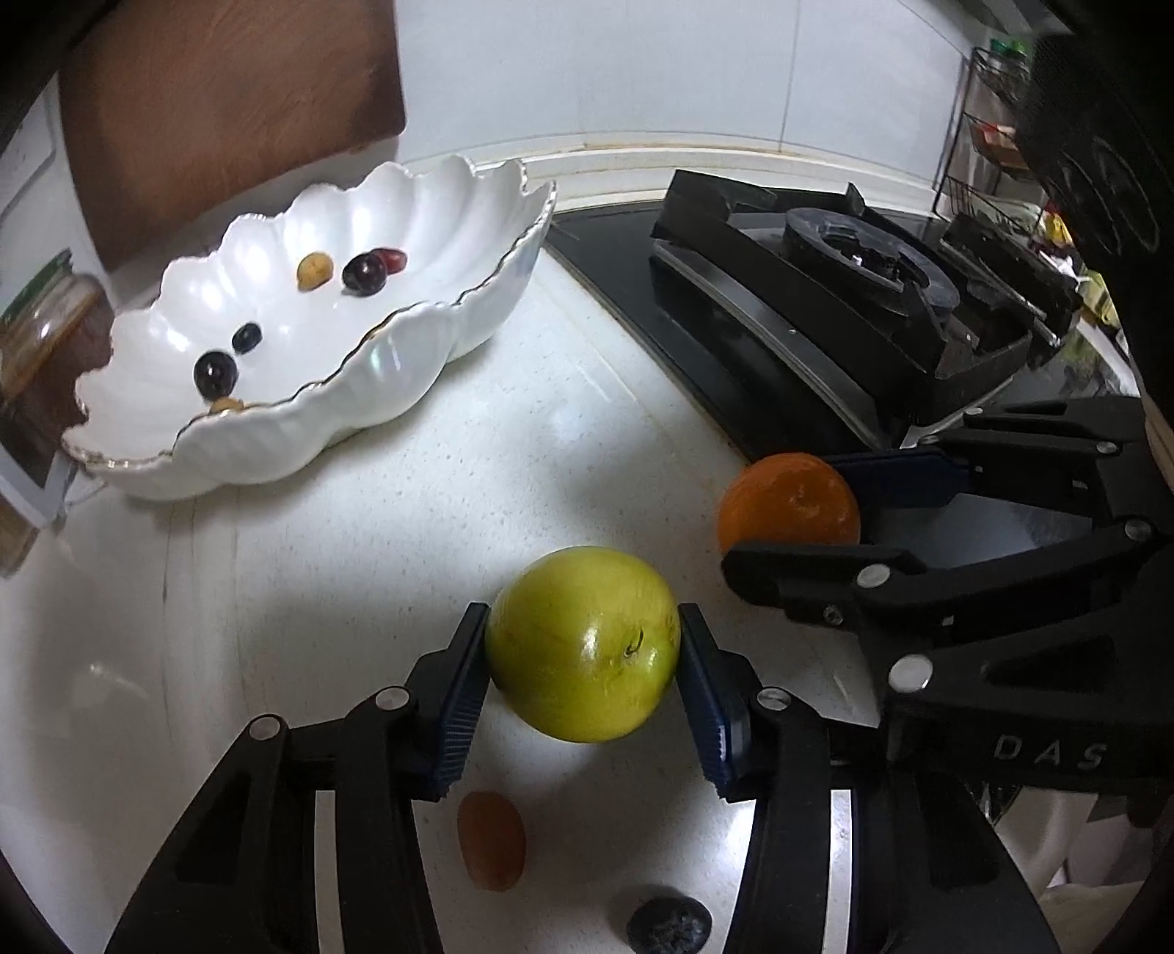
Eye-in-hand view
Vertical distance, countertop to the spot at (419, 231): 24 mm
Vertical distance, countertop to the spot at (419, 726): 53 mm
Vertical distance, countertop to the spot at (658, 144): 47 mm
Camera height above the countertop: 134 mm
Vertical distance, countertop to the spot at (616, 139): 53 mm
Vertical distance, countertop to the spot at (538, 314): 0 mm
